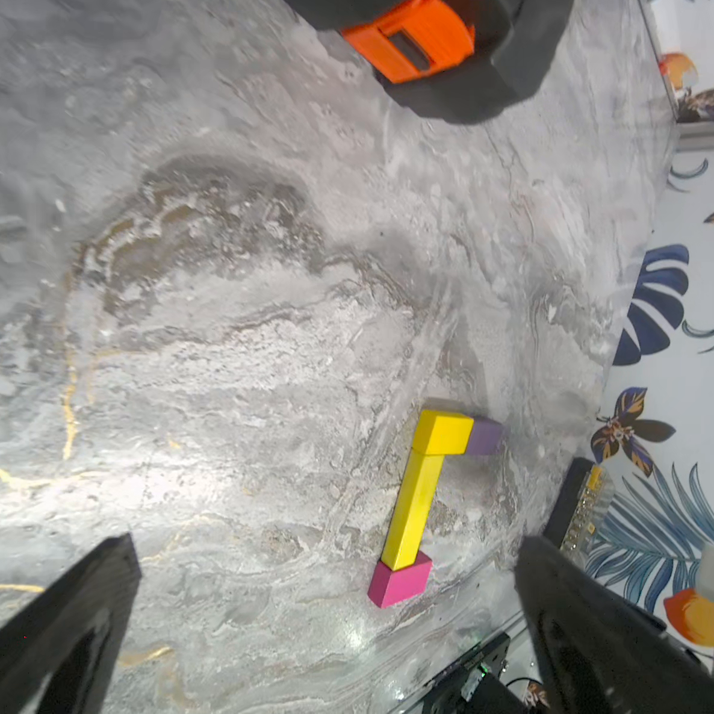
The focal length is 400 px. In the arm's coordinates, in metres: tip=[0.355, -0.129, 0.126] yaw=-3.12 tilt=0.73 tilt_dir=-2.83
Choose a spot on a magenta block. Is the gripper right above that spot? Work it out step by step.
Magenta block: at (401, 584)
Going straight down, the gripper lands at: (158, 400)
Error right in the image ≈ 0.164 m
Error up in the image ≈ -0.195 m
Image right, in the arm's axes = (cos(yaw), sin(yaw)) = (cos(-3.12), sin(-3.12)) = (-1.000, -0.022)
Image up, in the arm's axes = (-sin(yaw), cos(yaw)) = (0.022, -1.000)
Move = error right × image right + error up × image up = 0.164 × (-1.000, -0.022) + (-0.195) × (0.022, -1.000) = (-0.168, 0.191) m
New position = tip + move = (0.355, -0.129) + (-0.168, 0.191) = (0.187, 0.062) m
Length of the move = √((-0.168)² + 0.191²) = 0.254 m
Lined up (within 0.02 m)? 0.254 ≥ 0.02, so no
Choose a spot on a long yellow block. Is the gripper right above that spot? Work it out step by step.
Long yellow block: at (421, 479)
Going straight down, the gripper lands at: (158, 400)
Error right in the image ≈ 0.181 m
Error up in the image ≈ -0.111 m
Image right, in the arm's axes = (cos(yaw), sin(yaw)) = (cos(-3.12), sin(-3.12)) = (-1.000, -0.022)
Image up, in the arm's axes = (-sin(yaw), cos(yaw)) = (0.022, -1.000)
Move = error right × image right + error up × image up = 0.181 × (-1.000, -0.022) + (-0.111) × (0.022, -1.000) = (-0.183, 0.107) m
New position = tip + move = (0.355, -0.129) + (-0.183, 0.107) = (0.172, -0.022) m
Length of the move = √((-0.183)² + 0.107²) = 0.212 m
Lined up (within 0.02 m)? 0.212 ≥ 0.02, so no
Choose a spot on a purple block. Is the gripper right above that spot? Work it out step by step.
Purple block: at (485, 439)
Going straight down, the gripper lands at: (158, 400)
Error right in the image ≈ 0.272 m
Error up in the image ≈ -0.111 m
Image right, in the arm's axes = (cos(yaw), sin(yaw)) = (cos(-3.12), sin(-3.12)) = (-1.000, -0.022)
Image up, in the arm's axes = (-sin(yaw), cos(yaw)) = (0.022, -1.000)
Move = error right × image right + error up × image up = 0.272 × (-1.000, -0.022) + (-0.111) × (0.022, -1.000) = (-0.274, 0.105) m
New position = tip + move = (0.355, -0.129) + (-0.274, 0.105) = (0.081, -0.024) m
Length of the move = √((-0.274)² + 0.105²) = 0.293 m
Lined up (within 0.02 m)? 0.293 ≥ 0.02, so no
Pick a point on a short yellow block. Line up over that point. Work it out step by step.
Short yellow block: at (445, 429)
Going straight down, the gripper lands at: (158, 400)
Error right in the image ≈ 0.206 m
Error up in the image ≈ -0.079 m
Image right, in the arm's axes = (cos(yaw), sin(yaw)) = (cos(-3.12), sin(-3.12)) = (-1.000, -0.022)
Image up, in the arm's axes = (-sin(yaw), cos(yaw)) = (0.022, -1.000)
Move = error right × image right + error up × image up = 0.206 × (-1.000, -0.022) + (-0.079) × (0.022, -1.000) = (-0.208, 0.074) m
New position = tip + move = (0.355, -0.129) + (-0.208, 0.074) = (0.147, -0.055) m
Length of the move = √((-0.208)² + 0.074²) = 0.221 m
Lined up before moving (within 0.02 m)? 0.221 ≥ 0.02, so no
